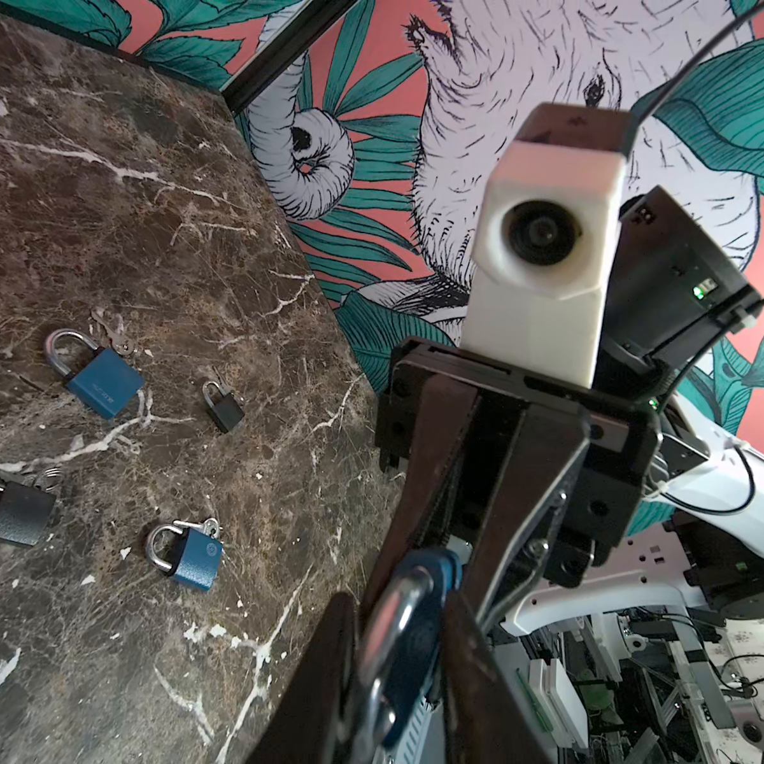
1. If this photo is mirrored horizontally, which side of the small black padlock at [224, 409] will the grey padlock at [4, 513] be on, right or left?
right
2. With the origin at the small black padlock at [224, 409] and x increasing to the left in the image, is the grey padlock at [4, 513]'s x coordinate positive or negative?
positive
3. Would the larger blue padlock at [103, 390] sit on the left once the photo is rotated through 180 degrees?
no
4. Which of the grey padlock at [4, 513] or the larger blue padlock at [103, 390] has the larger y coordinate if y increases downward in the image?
the grey padlock
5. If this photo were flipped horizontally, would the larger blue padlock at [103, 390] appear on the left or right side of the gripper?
right
